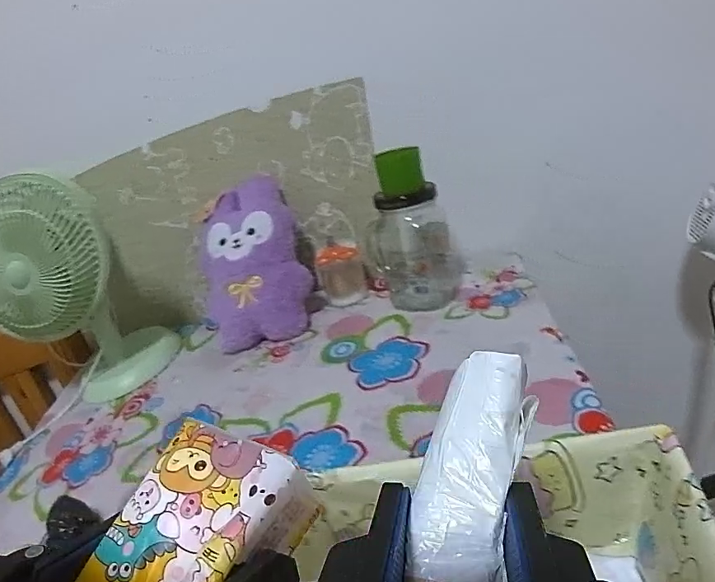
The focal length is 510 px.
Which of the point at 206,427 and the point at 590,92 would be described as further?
the point at 590,92

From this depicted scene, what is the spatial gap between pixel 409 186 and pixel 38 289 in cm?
44.4

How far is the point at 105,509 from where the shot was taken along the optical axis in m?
0.411

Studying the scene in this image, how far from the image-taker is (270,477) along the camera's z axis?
0.405ft

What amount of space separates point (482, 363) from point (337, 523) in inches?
6.48

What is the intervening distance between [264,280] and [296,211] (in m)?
0.139

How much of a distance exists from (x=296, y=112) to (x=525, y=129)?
0.304m

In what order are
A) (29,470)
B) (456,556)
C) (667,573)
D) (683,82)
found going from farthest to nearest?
(683,82)
(29,470)
(667,573)
(456,556)

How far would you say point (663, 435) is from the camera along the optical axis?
7.74 inches

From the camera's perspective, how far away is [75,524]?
363 mm

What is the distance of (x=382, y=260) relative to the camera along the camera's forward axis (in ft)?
1.929

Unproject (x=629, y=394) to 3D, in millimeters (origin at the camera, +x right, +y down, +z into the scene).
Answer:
(474, 173, 783)

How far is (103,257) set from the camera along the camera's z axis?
0.549m

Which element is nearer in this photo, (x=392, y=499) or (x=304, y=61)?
(x=392, y=499)

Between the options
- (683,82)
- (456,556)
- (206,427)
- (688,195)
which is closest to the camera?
(456,556)

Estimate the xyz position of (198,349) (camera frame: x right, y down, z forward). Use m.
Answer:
(-0.220, 0.073, 0.668)

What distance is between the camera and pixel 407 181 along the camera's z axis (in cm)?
54.3

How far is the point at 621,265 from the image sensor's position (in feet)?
2.280

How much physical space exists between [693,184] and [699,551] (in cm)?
66.8

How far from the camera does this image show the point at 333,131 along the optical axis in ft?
2.162

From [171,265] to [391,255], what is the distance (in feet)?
1.196

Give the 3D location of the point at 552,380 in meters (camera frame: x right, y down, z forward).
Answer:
(0.167, 0.075, 0.409)

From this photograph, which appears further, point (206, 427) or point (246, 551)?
point (206, 427)
